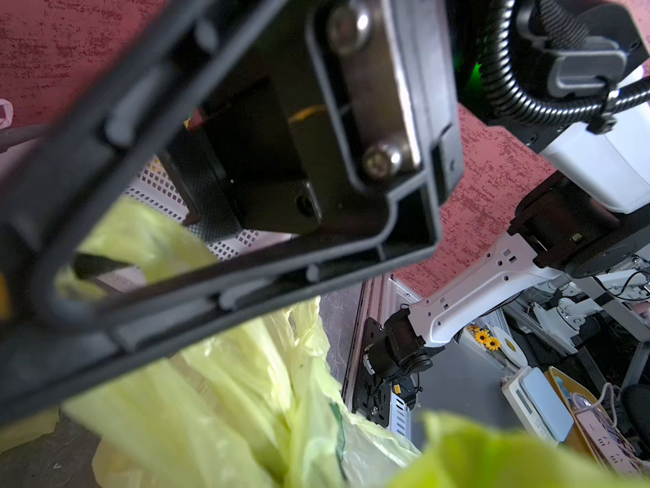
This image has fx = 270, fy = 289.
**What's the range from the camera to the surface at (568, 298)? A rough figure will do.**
119 cm

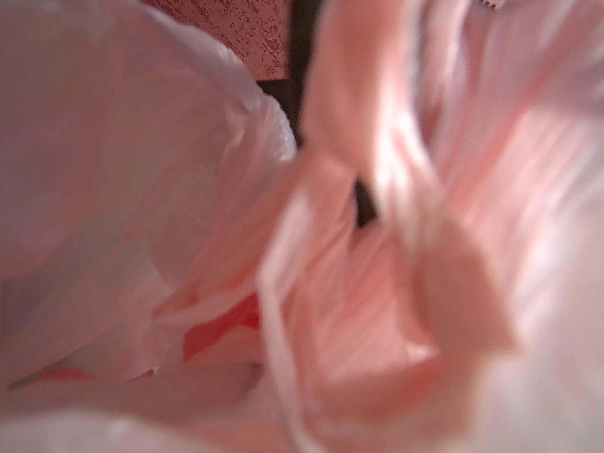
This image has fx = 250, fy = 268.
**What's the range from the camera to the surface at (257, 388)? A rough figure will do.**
8 cm

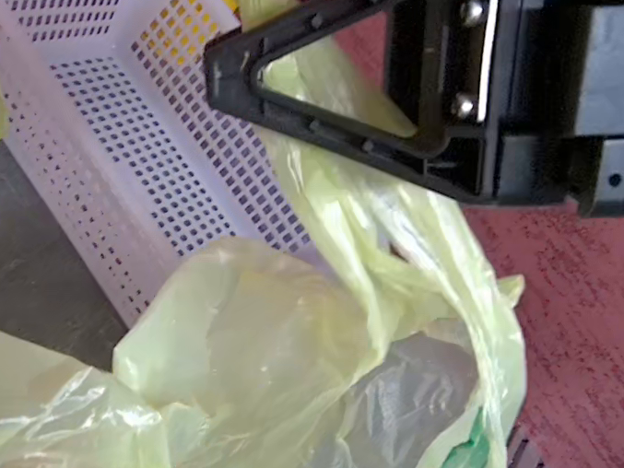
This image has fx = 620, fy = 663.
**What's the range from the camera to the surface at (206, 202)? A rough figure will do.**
58 cm

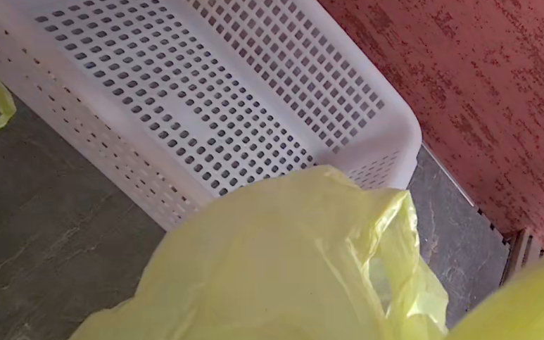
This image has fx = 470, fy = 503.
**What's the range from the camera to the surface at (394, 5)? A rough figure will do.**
69 cm

